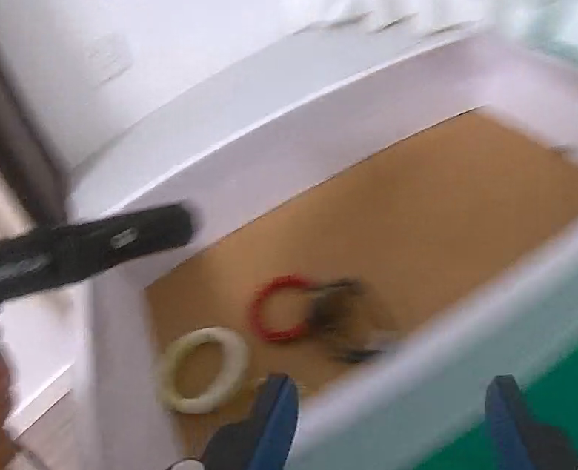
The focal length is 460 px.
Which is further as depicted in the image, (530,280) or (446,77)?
(446,77)

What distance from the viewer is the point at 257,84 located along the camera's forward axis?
798mm

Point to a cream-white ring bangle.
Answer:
(204, 361)

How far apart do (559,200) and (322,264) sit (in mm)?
214

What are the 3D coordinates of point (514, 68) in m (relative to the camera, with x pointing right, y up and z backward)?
(0.225, 0.179, -0.410)

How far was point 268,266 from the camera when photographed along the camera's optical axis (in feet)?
1.345

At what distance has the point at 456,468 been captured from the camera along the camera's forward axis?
0.229 metres

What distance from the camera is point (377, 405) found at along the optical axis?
179 mm

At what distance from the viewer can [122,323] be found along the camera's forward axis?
35.7 centimetres

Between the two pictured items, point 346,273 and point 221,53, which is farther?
point 221,53

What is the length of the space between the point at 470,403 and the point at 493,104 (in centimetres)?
37.7

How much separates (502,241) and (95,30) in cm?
84.7

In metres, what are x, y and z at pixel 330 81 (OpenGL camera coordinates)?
(0.059, 0.244, -0.700)

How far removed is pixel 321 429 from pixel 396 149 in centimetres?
35.7

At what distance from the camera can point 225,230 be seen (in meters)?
0.460

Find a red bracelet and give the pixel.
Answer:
[278,309]

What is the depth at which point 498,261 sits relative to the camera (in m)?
0.322

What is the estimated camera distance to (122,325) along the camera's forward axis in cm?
35.5

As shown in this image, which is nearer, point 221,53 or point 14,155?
point 14,155
